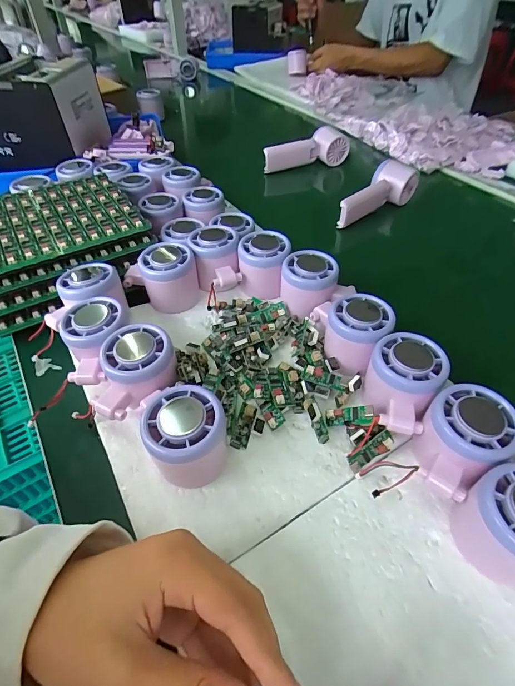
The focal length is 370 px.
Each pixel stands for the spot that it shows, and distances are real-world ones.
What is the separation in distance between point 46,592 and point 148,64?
1316mm

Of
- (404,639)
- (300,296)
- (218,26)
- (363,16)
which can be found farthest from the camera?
(218,26)

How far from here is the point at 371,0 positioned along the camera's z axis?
1040 mm

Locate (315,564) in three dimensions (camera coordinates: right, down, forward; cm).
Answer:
(3.7, 14.3, 23.6)

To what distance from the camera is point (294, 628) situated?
21.4 centimetres

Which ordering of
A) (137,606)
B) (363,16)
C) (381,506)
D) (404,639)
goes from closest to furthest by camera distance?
(137,606) < (404,639) < (381,506) < (363,16)

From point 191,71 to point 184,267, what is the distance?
0.965 metres

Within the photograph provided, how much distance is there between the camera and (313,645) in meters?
0.208

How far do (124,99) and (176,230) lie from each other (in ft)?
1.984

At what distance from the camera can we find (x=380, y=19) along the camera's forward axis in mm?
1051

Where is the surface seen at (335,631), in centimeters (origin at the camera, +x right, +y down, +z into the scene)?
(4.5, 16.8, 21.2)

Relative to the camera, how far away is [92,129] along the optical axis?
2.092ft

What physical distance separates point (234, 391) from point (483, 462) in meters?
0.185

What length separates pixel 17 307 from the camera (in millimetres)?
365

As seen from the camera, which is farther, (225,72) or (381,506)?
(225,72)

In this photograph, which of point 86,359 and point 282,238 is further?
point 282,238

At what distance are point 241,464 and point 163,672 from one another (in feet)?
0.433

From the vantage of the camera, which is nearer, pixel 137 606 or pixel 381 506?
pixel 137 606

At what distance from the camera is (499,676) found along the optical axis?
19.8 cm

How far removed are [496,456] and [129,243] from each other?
38.2cm

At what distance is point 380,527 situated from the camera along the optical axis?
0.250 metres

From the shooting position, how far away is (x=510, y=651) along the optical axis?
206mm

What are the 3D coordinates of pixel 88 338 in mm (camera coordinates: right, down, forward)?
(-137, -3, 297)
